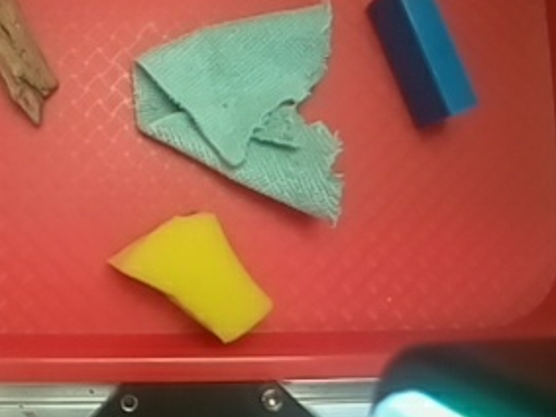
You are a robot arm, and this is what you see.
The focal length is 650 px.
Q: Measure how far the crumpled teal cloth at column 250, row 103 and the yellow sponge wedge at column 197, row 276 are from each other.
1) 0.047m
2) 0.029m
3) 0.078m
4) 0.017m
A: 3
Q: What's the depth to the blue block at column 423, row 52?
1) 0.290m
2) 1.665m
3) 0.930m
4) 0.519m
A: 1
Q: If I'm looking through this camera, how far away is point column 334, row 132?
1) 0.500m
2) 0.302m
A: 2
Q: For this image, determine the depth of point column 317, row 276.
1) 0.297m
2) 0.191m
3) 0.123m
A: 1
